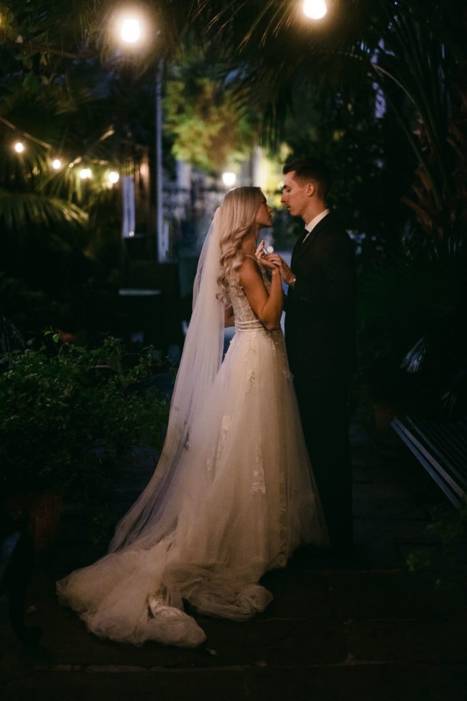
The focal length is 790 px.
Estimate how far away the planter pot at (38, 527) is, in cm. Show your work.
Opposite edges: (38, 493), (38, 555)
Real size ≈ 32.5 cm
Apparent size = 555 - 493 = 62 px
Depth = focal length · real size / apparent size = 790 · 32.5 / 62 = 414.1 cm
